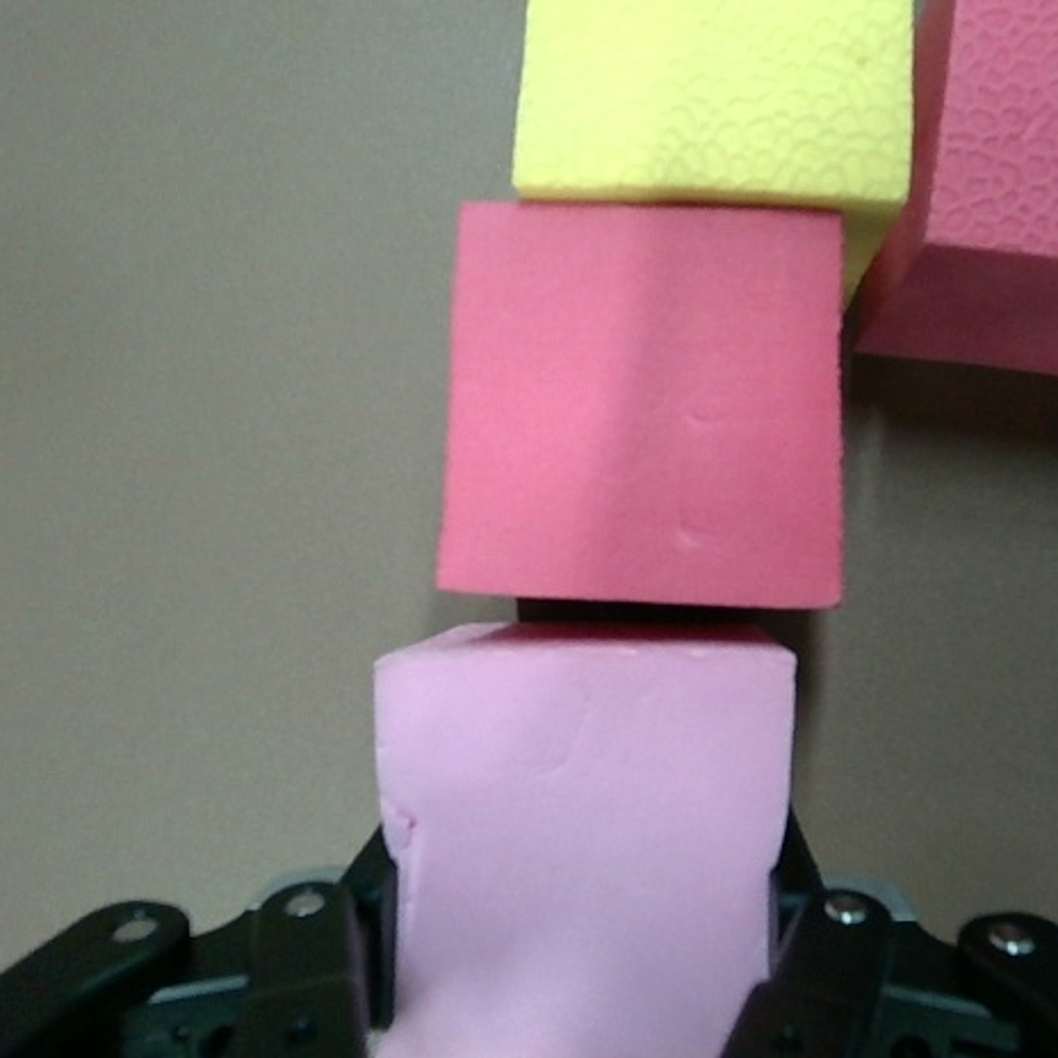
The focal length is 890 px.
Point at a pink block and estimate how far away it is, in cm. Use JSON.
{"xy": [648, 436], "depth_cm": 12.8}
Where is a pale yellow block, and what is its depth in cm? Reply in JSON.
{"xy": [682, 83], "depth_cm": 12.8}
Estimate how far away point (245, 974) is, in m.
0.102
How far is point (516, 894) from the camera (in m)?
0.120
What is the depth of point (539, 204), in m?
0.132
